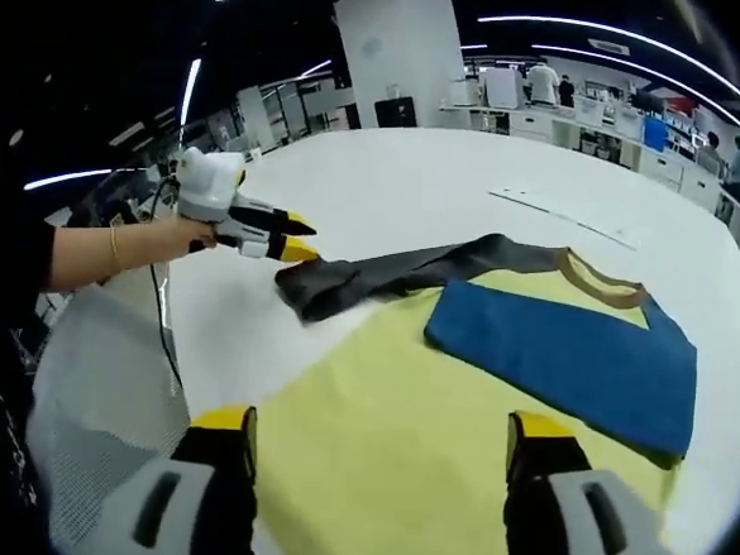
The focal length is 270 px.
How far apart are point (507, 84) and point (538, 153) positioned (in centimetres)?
182.1

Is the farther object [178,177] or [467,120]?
[467,120]

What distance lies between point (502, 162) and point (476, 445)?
635 millimetres

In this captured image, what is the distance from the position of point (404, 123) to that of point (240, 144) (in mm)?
3904

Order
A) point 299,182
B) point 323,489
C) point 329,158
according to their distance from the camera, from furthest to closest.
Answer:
1. point 329,158
2. point 299,182
3. point 323,489

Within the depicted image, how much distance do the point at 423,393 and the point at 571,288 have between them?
200 millimetres

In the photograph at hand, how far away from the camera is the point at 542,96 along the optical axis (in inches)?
94.23

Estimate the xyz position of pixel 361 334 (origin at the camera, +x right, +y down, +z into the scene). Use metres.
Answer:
(-0.009, 0.056, 0.258)

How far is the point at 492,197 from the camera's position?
0.427 m

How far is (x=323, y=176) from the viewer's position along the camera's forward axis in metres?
0.717

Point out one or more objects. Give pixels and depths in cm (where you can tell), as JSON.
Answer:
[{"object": "long dark grey sleeve", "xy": [401, 268], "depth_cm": 30.8}, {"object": "white pillar", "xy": [395, 41]}, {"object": "thin pale strip", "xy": [567, 216], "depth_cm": 34.2}, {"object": "blue panel", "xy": [577, 350], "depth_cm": 17.9}, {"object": "tan collar", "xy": [606, 283]}]

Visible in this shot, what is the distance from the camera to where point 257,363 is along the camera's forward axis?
0.256 metres

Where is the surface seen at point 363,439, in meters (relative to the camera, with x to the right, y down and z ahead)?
(-0.005, 0.123, 0.176)

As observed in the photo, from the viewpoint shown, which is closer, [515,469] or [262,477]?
[515,469]

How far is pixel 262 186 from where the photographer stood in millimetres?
825

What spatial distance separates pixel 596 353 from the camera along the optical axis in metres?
0.169

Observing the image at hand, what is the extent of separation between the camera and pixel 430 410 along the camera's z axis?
18.4 centimetres

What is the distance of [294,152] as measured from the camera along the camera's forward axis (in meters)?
1.232
